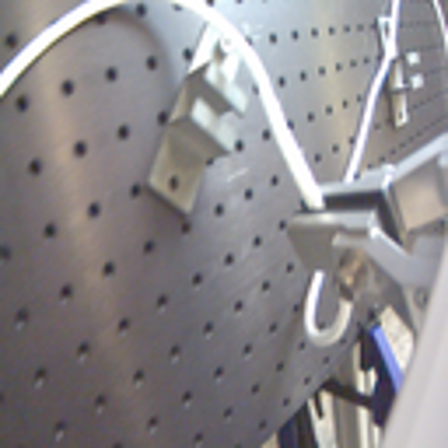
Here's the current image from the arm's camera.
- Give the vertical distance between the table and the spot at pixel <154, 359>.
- 0.00 metres
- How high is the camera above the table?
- 0.18 metres
